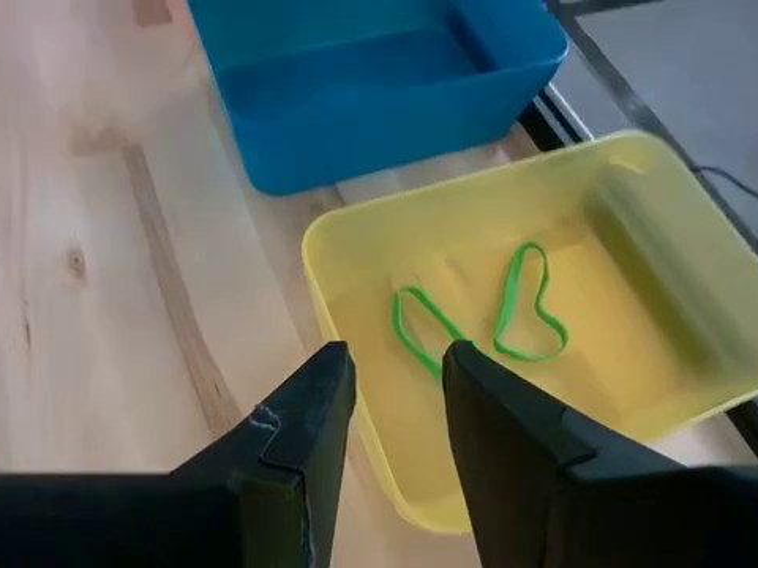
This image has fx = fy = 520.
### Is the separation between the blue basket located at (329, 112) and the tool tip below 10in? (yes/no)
yes

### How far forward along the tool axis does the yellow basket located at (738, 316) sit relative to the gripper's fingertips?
Something like 4.5in.

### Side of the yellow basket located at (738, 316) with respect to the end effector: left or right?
It's right for the yellow basket located at (738, 316).

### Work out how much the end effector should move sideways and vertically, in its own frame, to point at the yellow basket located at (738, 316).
You'd move 6.3in to the right and 1.6in down.

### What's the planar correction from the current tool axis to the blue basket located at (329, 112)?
The gripper should go 0.9in to the left and 1.8in up.

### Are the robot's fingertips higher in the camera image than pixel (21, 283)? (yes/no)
No.

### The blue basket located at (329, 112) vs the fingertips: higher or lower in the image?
In the image, the blue basket located at (329, 112) appears higher than the fingertips.

